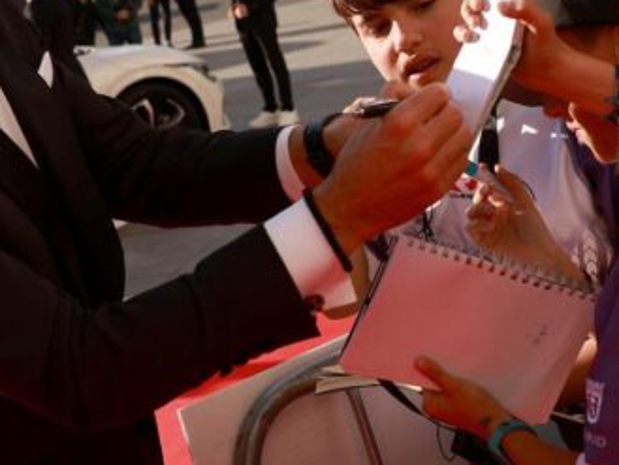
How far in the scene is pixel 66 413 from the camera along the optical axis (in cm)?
168

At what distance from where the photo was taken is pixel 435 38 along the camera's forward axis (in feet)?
8.80

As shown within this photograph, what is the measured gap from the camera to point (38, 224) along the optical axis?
1894 millimetres

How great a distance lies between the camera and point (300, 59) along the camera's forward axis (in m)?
15.0

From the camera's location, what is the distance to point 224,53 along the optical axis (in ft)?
59.3

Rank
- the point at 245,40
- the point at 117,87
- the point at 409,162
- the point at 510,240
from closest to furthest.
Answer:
the point at 409,162 < the point at 510,240 < the point at 117,87 < the point at 245,40

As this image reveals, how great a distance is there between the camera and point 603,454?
59.3 inches

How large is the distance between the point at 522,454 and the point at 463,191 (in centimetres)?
73

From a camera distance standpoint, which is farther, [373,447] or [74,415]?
[373,447]

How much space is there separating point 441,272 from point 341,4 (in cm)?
118

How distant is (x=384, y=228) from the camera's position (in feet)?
5.75

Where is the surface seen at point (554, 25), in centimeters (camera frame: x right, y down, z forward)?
(36, -31, 176)

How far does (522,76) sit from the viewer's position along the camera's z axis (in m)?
1.73

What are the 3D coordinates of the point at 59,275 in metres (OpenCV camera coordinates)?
(-0.38, 0.06, 1.92)

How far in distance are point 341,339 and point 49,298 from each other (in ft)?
2.39

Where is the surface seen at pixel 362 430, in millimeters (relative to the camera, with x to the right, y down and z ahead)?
(103, 372, 2318)

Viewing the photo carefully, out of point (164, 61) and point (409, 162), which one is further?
point (164, 61)

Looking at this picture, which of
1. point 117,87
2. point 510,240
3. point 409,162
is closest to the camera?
point 409,162

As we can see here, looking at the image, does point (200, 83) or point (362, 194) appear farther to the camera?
point (200, 83)

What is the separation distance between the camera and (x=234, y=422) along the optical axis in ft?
7.18

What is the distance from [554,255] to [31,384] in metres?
0.95

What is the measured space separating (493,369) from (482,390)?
0.12 ft

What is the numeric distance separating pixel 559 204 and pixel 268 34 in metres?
9.10
